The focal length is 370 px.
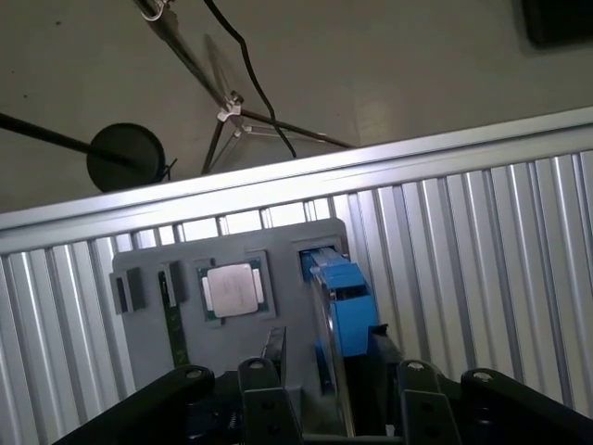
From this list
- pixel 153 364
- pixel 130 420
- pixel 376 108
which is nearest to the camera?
pixel 130 420

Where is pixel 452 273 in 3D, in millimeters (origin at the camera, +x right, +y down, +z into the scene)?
(139, 41, 325)

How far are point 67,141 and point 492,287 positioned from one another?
92.4cm

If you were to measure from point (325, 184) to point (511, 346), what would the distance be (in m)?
0.219

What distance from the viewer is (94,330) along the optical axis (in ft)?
1.063

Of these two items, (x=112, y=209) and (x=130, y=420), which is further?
(x=112, y=209)

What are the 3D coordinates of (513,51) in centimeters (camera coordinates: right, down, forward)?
(67.0, -54.2, 111.7)

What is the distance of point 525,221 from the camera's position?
0.325 meters

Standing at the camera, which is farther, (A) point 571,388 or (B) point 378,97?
(B) point 378,97

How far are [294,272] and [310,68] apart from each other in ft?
3.151

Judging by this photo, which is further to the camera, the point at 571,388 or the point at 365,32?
the point at 365,32

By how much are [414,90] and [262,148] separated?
499 mm

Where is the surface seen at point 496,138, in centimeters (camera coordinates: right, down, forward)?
(17.8, -7.9, 32.4)

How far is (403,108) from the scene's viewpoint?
1118 millimetres

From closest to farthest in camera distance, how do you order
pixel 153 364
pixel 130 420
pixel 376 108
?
pixel 130 420 → pixel 153 364 → pixel 376 108

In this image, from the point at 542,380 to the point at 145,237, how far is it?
1.231 ft

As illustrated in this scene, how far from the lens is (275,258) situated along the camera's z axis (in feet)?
1.035

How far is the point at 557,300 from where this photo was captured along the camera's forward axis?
12.76 inches

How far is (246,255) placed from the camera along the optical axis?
1.015 ft

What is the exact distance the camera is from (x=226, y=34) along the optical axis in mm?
1116

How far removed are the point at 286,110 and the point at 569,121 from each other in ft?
2.887

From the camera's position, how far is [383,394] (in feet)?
0.397

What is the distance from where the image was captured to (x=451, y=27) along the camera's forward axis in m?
1.119
